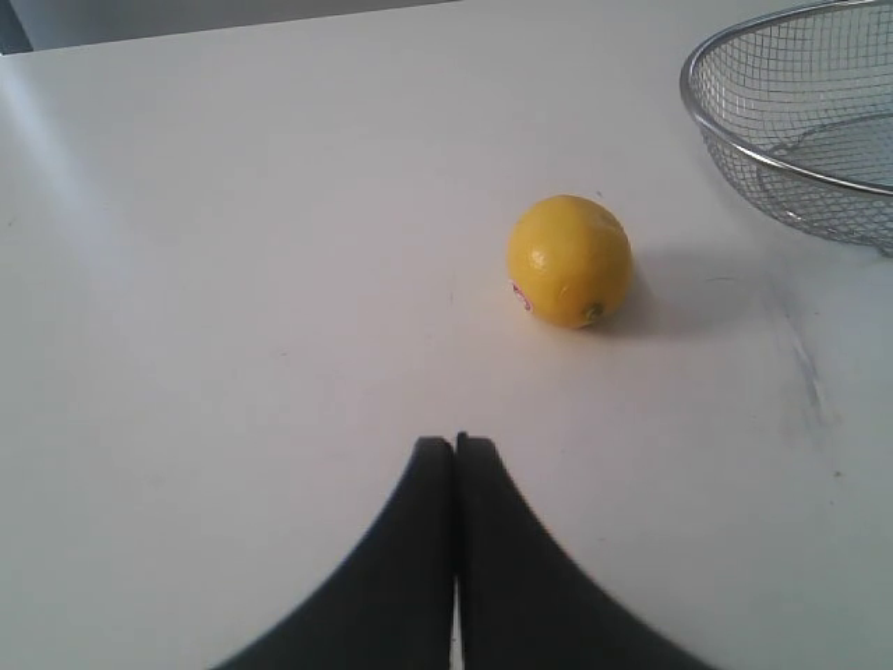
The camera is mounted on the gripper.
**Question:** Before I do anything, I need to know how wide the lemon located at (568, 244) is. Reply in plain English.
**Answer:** The lemon located at (568, 244) is roughly 5.4 cm across.

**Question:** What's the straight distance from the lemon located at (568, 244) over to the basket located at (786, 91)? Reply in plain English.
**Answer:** Taking depth into account, the lemon located at (568, 244) and the basket located at (786, 91) are 24.6 cm apart.

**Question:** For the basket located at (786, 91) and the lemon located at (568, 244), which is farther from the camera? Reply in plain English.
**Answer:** In terms of distance to the camera, between the basket located at (786, 91) and the lemon located at (568, 244) the larger belongs to the basket.

